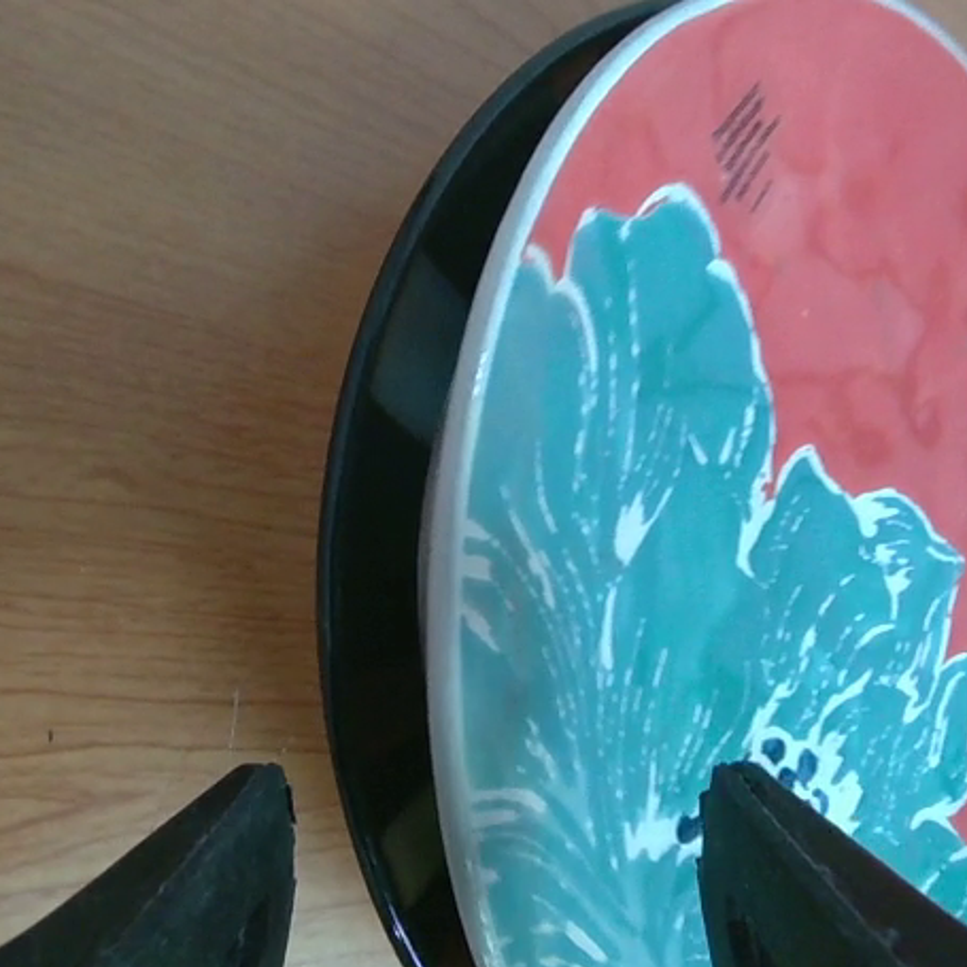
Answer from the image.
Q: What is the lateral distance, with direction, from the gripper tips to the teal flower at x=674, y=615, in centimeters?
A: 2.9 cm to the right
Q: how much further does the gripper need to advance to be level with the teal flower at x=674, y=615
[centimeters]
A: 4.3 cm
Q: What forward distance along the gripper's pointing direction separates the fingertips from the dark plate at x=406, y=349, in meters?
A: 0.039 m
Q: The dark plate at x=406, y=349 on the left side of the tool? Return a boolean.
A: True
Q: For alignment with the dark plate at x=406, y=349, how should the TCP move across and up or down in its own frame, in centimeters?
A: 1.2 cm to the left, 4.4 cm up
